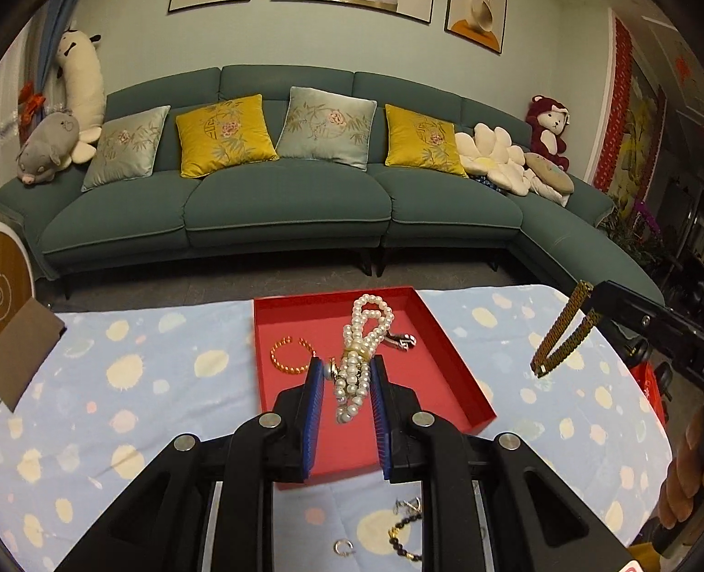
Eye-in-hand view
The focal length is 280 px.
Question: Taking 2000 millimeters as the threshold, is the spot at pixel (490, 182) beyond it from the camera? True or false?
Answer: False

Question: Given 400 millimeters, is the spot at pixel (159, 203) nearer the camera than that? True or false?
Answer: False

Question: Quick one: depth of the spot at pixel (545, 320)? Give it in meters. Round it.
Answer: 0.48 meters

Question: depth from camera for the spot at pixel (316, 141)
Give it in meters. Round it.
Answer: 1.12 meters

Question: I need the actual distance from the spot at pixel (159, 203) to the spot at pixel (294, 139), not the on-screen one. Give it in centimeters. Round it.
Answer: 64 centimeters

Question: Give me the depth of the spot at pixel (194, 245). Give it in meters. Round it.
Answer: 0.84 meters

